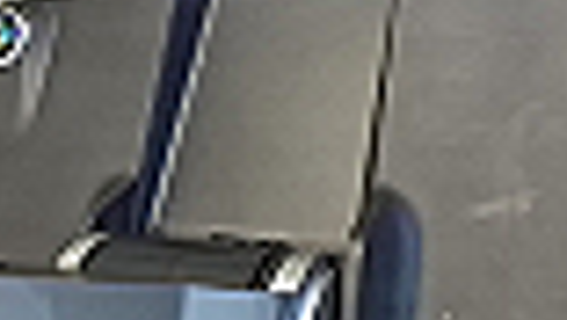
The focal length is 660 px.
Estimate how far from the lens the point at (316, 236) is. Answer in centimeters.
47.6 cm.

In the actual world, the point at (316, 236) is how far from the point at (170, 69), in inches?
7.8 in.

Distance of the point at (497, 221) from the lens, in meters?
0.408 m.

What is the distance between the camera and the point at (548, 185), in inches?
16.0 in.

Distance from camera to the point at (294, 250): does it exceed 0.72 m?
No.

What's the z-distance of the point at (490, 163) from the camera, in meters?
0.422 m.

